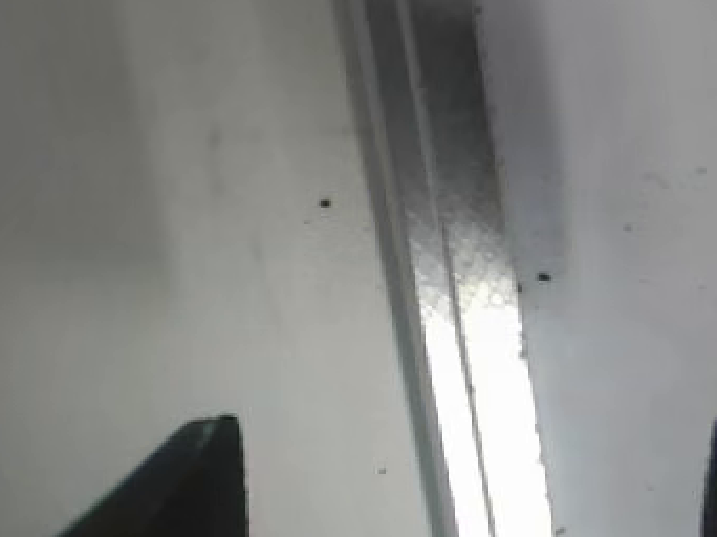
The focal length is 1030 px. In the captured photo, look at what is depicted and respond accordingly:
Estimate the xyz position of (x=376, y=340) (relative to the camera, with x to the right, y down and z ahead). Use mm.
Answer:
(3, 12, 169)

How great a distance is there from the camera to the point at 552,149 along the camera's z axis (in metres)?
0.158

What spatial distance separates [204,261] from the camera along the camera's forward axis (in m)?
0.162

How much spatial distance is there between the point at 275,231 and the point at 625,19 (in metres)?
0.063

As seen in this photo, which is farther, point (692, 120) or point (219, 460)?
point (692, 120)

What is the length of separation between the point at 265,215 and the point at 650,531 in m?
0.087

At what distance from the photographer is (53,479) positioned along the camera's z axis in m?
0.169

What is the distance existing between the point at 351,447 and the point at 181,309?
1.44 inches

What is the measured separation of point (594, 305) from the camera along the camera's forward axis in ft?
0.545

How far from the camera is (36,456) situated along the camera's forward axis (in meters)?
0.168

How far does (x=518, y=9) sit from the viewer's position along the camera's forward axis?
5.95 inches

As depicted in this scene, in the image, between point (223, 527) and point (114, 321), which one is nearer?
point (223, 527)

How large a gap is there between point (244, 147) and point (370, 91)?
0.069 feet

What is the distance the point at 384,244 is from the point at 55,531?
0.228 feet

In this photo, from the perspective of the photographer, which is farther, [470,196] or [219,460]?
[470,196]

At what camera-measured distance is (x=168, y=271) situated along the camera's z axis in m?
0.162

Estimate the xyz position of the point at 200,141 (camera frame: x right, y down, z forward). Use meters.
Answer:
(-0.024, -0.019, 0.157)

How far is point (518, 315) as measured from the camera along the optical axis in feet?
0.542

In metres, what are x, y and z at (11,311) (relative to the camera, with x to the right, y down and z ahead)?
(-0.052, 0.006, 0.161)

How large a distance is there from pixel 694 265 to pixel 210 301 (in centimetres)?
7.8

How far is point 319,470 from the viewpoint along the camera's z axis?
17.4 centimetres
